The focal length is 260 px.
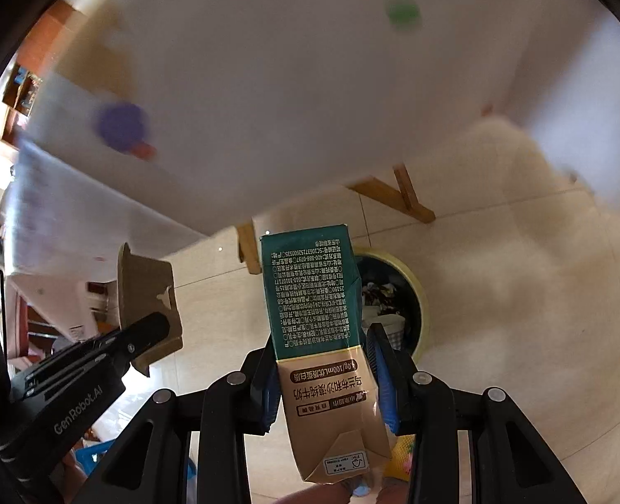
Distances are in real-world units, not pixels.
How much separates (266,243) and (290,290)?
21 mm

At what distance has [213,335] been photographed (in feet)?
2.808

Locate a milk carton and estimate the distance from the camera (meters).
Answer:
(317,316), 0.096 meters

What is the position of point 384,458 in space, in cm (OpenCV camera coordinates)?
(2.7, 8.0, 7.1)

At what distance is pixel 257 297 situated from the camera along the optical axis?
0.818 m

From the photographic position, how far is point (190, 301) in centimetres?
92.6

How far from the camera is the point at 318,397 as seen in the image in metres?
0.085

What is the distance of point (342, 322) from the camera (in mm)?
95

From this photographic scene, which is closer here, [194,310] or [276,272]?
[276,272]

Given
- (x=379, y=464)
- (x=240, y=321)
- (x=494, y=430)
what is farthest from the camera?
(x=240, y=321)

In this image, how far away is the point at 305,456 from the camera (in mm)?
74

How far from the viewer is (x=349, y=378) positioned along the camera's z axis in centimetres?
8.8

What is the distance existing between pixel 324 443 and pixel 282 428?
78.4 cm

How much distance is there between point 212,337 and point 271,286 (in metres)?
0.886

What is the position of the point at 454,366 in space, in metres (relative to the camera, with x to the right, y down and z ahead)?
(0.378, 0.298, 0.540)

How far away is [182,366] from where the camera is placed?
879mm

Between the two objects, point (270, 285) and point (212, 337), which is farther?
point (212, 337)
